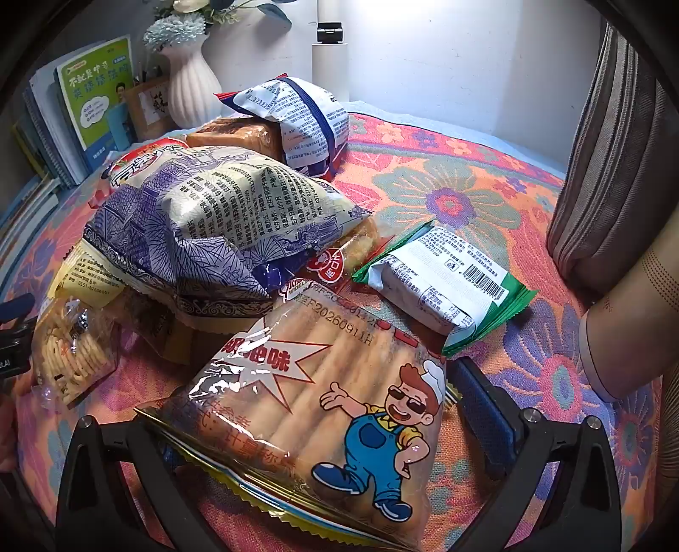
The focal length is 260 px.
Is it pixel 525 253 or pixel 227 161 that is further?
pixel 525 253

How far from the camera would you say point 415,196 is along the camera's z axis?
18.3 centimetres

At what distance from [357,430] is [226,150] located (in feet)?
0.379

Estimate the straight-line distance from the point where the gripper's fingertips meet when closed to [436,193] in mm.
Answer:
142

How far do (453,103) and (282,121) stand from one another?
0.318 m

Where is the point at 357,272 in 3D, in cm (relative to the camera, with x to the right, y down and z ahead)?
(1.0, -0.5, 12.4)

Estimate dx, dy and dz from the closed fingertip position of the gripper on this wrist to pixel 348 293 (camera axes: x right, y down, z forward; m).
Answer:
(0.004, -0.031, 0.003)

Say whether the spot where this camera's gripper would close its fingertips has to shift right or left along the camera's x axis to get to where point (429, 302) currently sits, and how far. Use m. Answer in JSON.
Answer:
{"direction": "right", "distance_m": 0.037}

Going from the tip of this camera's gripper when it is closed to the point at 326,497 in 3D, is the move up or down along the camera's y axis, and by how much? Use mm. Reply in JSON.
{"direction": "down", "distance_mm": 18}

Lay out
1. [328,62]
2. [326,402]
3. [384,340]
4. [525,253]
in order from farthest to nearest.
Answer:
[328,62]
[525,253]
[384,340]
[326,402]

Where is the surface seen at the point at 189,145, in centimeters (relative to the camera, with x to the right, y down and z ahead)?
(-11.7, -10.9, 16.1)

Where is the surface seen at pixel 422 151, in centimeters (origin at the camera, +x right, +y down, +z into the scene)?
(8.2, -12.6, 21.8)

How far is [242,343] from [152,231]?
48mm

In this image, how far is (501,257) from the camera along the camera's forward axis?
14.5cm

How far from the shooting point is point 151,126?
323 mm

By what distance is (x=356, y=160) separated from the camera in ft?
0.699

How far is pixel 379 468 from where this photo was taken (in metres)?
0.057

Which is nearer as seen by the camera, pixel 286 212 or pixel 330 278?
pixel 286 212

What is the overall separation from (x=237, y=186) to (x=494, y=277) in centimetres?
12.3

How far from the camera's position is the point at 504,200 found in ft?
0.598

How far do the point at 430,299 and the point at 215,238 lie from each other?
85 mm

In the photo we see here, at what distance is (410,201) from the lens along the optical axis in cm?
17.9

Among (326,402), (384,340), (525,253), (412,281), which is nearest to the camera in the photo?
(326,402)

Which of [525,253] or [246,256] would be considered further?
[525,253]

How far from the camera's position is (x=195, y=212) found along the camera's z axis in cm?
6.8

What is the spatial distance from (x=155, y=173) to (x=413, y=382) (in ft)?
0.394

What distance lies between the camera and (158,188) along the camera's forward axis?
70mm
